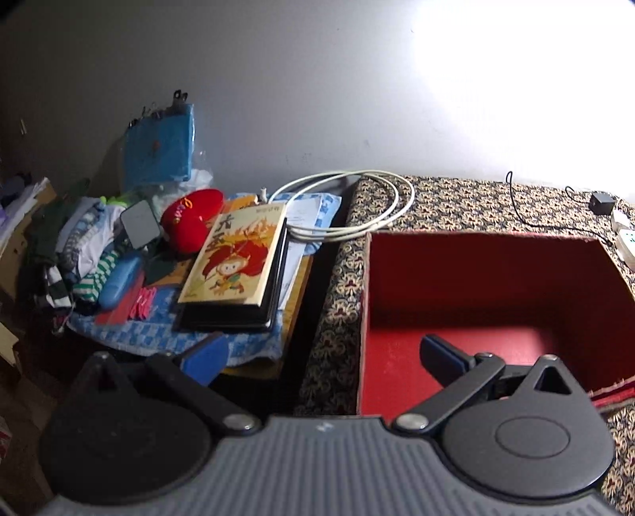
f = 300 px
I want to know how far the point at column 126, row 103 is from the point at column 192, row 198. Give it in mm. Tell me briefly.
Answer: Best guess: 399 mm.
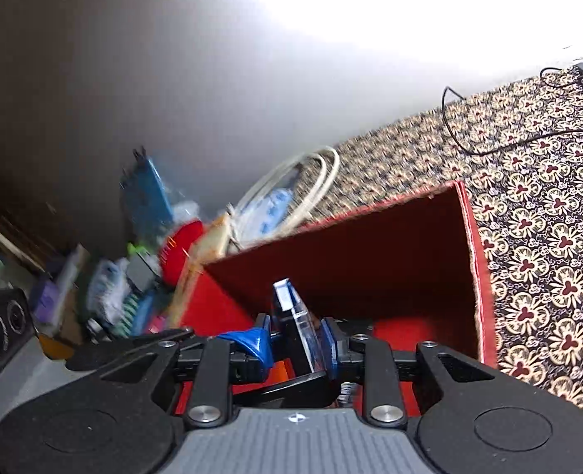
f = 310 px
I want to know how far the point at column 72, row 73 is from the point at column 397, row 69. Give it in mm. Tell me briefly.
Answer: Best guess: 799 mm.
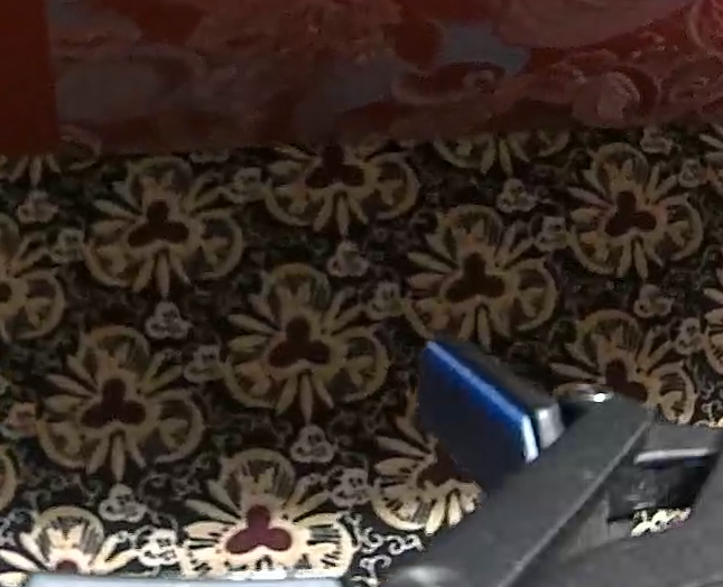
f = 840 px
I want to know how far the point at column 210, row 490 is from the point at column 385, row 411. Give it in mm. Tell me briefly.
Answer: Best guess: 48 mm.
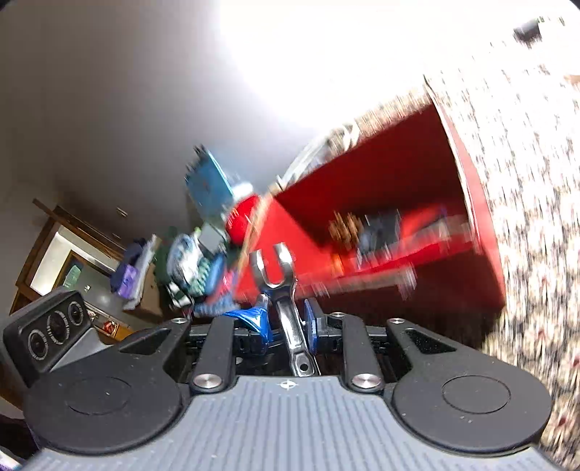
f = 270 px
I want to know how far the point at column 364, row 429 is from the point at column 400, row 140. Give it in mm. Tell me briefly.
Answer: Best guess: 315 mm.
